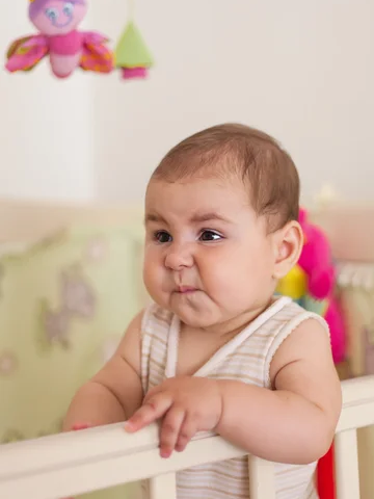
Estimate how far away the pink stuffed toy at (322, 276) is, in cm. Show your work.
Edge pixels: (304, 209), (337, 363)
True span ≈ 15.2 cm
Apparent span = √((337 − 304)² + (363 − 209)²) = 157 px
Focal length ≈ 1280 px
Distance from the camera = focal length × true span / apparent span = 1280 × 15.2 / 157 = 123.9 cm
